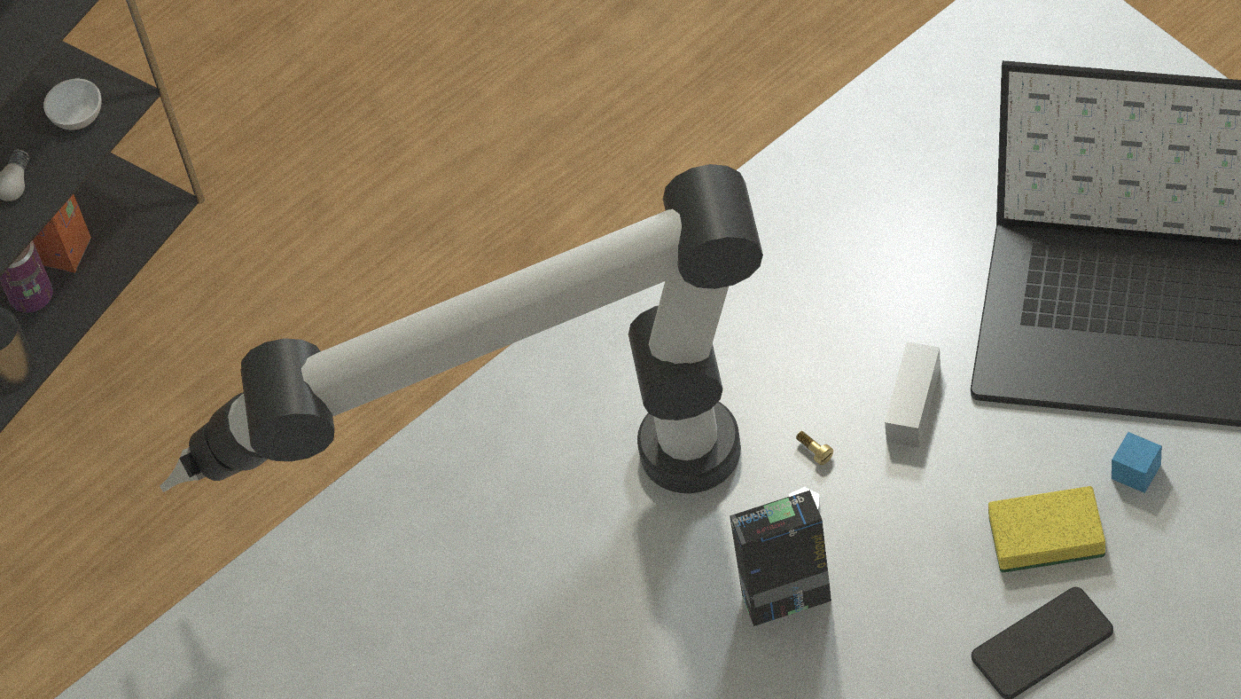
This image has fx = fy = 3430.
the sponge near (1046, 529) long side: 0.12 m
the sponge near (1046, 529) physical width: 0.08 m
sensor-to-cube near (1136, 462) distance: 3.67 m
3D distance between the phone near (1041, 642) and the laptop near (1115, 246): 0.51 m
